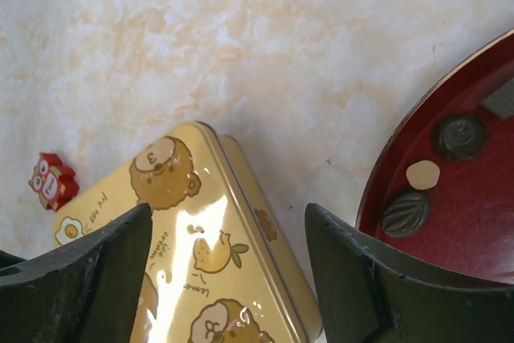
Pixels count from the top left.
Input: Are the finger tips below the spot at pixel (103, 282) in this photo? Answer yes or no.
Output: No.
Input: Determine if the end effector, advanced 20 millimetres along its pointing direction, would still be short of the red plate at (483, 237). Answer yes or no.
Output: no
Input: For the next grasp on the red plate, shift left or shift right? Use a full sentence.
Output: Relative to the end effector, the red plate falls on the right.
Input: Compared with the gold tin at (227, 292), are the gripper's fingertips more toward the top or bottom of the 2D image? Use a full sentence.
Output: The gripper's fingertips are closer to the top edge than the gold tin at (227, 292).
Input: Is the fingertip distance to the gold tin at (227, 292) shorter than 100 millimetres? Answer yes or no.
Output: yes
